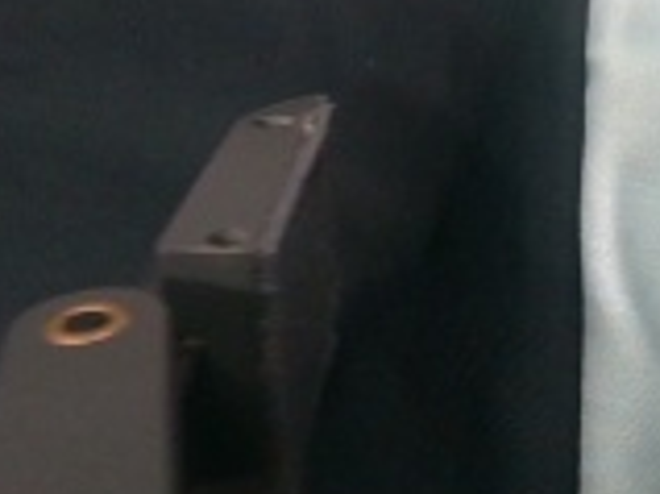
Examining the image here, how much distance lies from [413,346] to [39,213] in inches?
3.06

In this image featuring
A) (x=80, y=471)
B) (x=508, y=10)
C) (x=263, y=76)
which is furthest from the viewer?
(x=263, y=76)

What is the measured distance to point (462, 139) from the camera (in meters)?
0.123

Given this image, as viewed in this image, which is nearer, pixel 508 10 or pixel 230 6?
pixel 508 10

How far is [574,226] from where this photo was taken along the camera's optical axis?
0.098 meters

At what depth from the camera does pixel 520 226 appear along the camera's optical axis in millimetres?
108

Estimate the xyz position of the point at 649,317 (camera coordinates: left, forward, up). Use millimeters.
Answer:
(-34, 92, -7)

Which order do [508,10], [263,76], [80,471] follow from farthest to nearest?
[263,76] > [508,10] > [80,471]

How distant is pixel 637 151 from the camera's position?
0.093 metres

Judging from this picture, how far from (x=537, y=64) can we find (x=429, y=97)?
0.077 feet

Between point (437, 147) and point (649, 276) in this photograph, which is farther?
point (437, 147)

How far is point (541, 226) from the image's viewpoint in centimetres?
10.3

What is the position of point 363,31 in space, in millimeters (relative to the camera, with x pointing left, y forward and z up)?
(-5, 137, 33)

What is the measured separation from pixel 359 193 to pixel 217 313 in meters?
0.061

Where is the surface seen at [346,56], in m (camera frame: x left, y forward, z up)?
(-0.003, 0.140, 0.030)

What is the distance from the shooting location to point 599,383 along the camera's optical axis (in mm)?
93

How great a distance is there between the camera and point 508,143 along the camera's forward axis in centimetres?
11.3

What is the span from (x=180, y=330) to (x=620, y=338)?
0.045 m

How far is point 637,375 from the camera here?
91mm

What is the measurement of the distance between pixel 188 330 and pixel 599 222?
0.044 meters

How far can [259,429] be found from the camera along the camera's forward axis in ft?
0.269

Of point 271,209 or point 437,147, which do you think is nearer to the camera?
point 271,209
